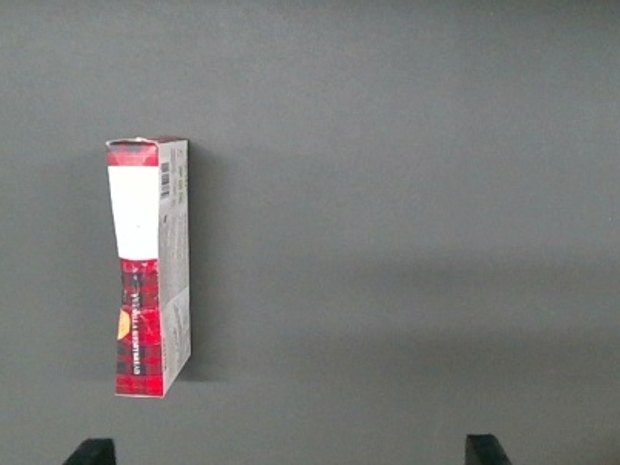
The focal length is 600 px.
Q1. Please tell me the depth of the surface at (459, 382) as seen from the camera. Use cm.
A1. 56.7 cm

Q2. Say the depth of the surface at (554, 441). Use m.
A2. 0.576 m

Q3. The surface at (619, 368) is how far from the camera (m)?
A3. 0.560 m

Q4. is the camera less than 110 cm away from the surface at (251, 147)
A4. yes

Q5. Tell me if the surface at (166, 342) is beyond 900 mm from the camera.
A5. no

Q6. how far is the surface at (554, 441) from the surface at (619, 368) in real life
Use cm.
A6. 9.5 cm

